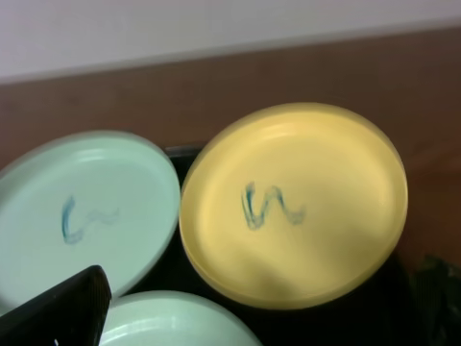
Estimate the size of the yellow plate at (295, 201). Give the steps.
Physical size: about 17.6 cm
Edges: (181, 206), (406, 206)
Size in the image = 406 - 181 = 225 px
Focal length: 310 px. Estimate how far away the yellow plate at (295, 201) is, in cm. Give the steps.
Distance from the camera = focal length * physical size / size in the image = 310 * 17.6 / 225 = 24.2 cm
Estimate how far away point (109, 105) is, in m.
0.469
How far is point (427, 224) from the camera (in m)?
0.258
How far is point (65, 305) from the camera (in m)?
0.075
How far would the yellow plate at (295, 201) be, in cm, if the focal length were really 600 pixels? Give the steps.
Distance from the camera = focal length * physical size / size in the image = 600 * 17.6 / 225 = 46.9 cm
